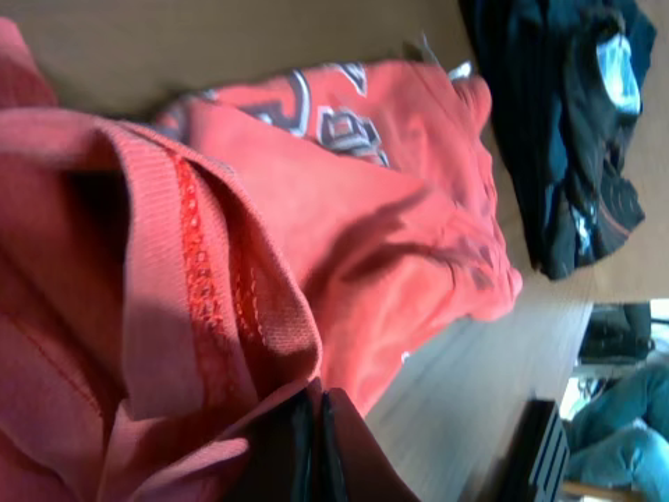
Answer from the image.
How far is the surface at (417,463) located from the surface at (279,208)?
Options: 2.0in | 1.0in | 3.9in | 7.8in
7.8in
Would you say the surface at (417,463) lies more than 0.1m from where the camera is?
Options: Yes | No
Yes
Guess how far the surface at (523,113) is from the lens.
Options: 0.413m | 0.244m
0.413m
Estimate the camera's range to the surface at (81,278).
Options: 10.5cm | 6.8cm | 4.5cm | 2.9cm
10.5cm
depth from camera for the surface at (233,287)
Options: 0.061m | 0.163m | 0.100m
0.100m
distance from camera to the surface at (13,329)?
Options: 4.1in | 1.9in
4.1in
